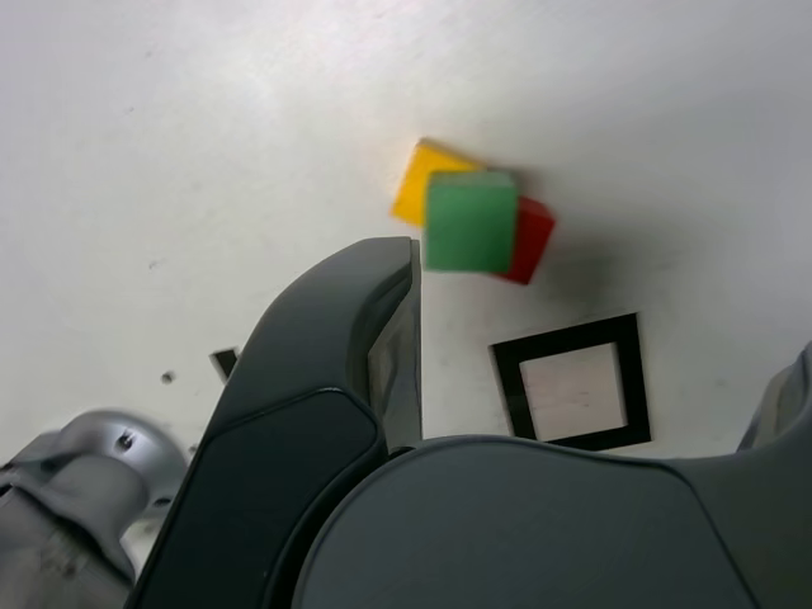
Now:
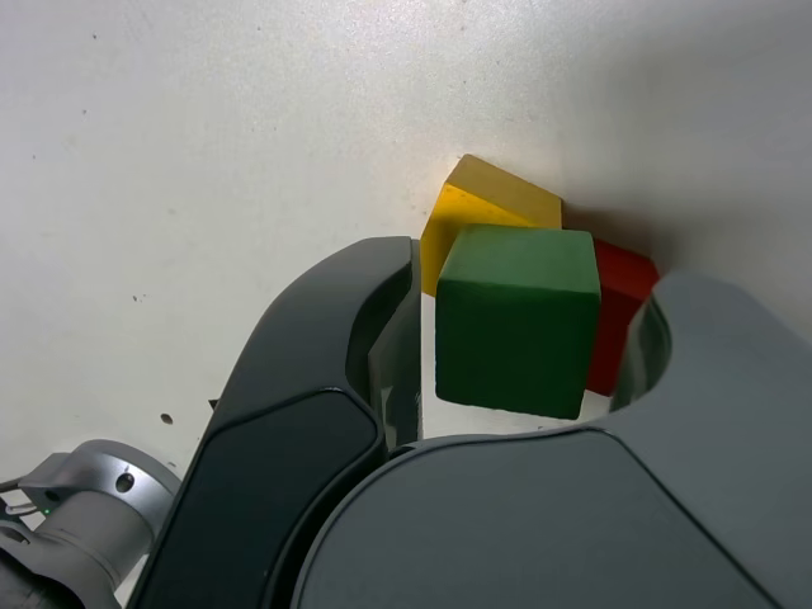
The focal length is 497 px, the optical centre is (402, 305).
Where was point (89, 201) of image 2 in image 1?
[125, 179]
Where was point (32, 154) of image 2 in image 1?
[78, 141]
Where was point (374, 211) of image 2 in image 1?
[364, 177]
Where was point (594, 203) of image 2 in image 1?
[514, 166]
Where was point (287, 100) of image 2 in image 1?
[303, 98]
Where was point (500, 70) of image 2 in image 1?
[451, 78]
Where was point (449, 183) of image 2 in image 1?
[427, 142]
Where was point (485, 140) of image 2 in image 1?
[442, 124]
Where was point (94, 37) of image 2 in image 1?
[153, 50]
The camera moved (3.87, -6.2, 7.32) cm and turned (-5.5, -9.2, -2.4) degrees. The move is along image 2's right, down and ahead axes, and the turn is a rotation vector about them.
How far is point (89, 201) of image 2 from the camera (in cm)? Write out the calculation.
Match in image 1: (125, 179)
Lens distortion: small
Without the rotation = (125, 179) rotated by (5.5, 9.2, 2.4) degrees = (222, 128)
Parallax in x = 222 - 89 = 133 px
Pixels from centre = 222 - 402 = -180 px
Depth = (focal length * move right - pixels from centre * move ahead) / parallax = (497 * 3.87 - (-180) * 7.32) / 133 = (1923.39 - (-1317.6)) / 133 = 3240.99 / 133 = 24.4 cm
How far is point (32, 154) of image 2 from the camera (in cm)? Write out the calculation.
Match in image 1: (78, 141)
Lens distortion: small
Without the rotation = (78, 141) rotated by (5.5, 9.2, 2.4) degrees = (180, 91)
Parallax in x = 180 - 32 = 148 px
Pixels from centre = 180 - 402 = -222 px
Depth = (focal length * move right - pixels from centre * move ahead) / parallax = (497 * 3.87 - (-222) * 7.32) / 148 = (1923.39 - (-1625.04)) / 148 = 3548.43 / 148 = 24.0 cm
